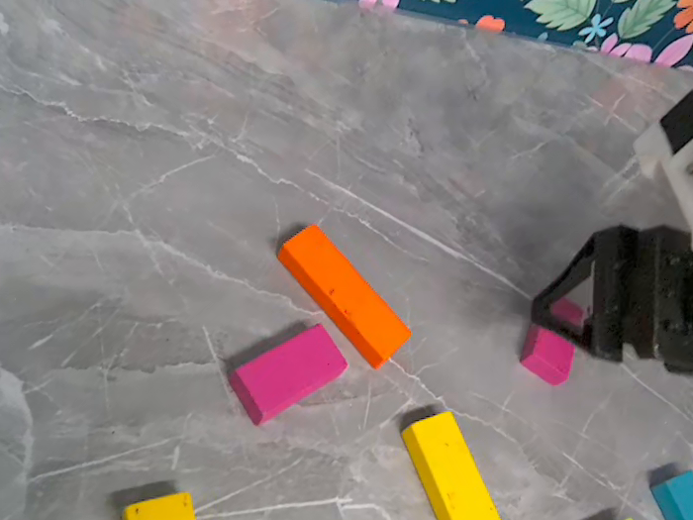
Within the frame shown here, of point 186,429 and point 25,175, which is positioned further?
point 25,175

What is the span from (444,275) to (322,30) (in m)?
0.219

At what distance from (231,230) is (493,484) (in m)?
0.212

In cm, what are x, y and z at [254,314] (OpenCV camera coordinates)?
(-5.3, 3.0, 38.4)

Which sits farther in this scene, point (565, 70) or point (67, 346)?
point (565, 70)

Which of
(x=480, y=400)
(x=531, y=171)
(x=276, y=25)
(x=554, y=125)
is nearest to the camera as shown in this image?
(x=480, y=400)

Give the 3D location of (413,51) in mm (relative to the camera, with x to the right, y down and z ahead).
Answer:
(56, -164, 570)

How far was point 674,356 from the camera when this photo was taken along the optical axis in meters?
0.329

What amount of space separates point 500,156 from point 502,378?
7.68 inches

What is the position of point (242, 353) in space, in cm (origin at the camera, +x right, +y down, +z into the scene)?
(-5.8, 4.9, 36.7)

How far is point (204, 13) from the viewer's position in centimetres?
49.3

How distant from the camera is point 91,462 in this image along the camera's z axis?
1.011 feet

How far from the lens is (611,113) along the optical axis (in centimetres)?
63.9

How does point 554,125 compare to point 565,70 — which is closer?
point 554,125

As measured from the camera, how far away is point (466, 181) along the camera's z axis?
1.691 feet

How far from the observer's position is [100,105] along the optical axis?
0.419 meters

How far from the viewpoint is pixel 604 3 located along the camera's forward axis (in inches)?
26.02

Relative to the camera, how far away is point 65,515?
0.959ft

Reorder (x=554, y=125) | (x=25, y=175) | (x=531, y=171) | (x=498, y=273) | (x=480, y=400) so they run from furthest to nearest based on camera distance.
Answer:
(x=554, y=125), (x=531, y=171), (x=498, y=273), (x=480, y=400), (x=25, y=175)

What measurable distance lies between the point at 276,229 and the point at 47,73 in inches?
6.55

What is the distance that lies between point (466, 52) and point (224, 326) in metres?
0.353

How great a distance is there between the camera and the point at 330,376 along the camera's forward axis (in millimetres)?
365

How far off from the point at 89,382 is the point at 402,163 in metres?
0.270
